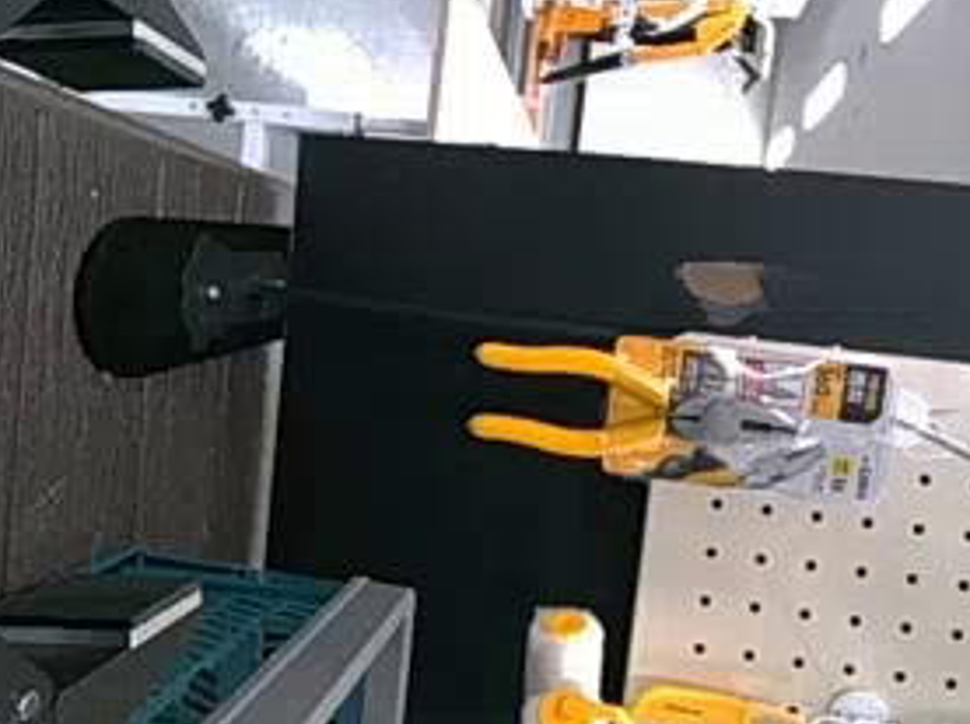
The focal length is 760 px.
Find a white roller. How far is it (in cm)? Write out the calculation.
Position in the image: (565, 634)
Opposite edges: (526, 650), (600, 654)
Size in the image = sqrt((600 - 526)^2 + (654 - 650)^2) = 74 px
True size: about 4.1 cm
Depth = focal length * true size / size in the image = 760 * 4.1 / 74 = 42.1 cm
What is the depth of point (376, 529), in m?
0.517
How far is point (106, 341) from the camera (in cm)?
38.8
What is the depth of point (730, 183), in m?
0.499
